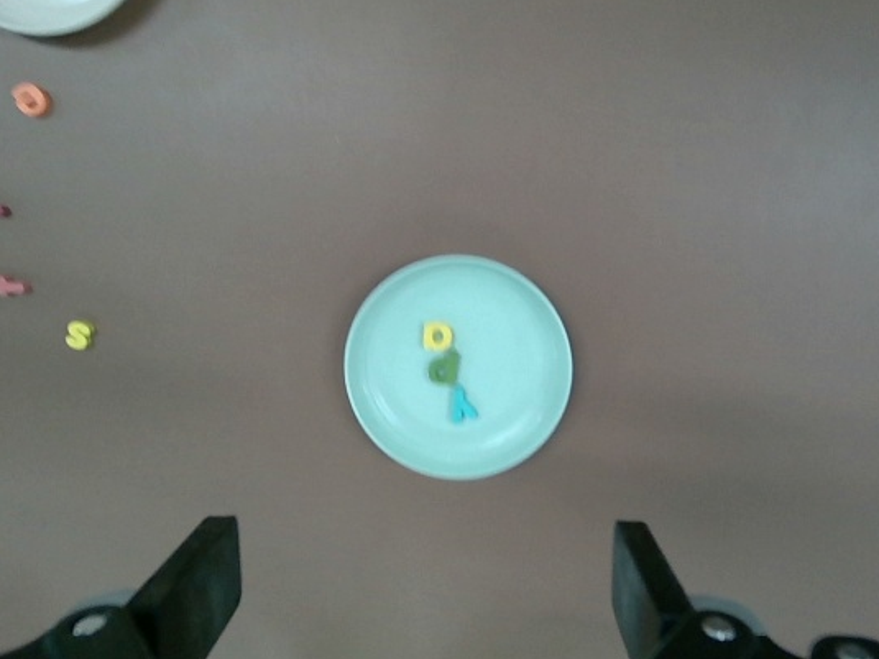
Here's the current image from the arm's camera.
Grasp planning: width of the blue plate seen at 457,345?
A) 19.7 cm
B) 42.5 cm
A) 19.7 cm
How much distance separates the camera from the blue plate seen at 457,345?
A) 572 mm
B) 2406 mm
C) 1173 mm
A) 572 mm
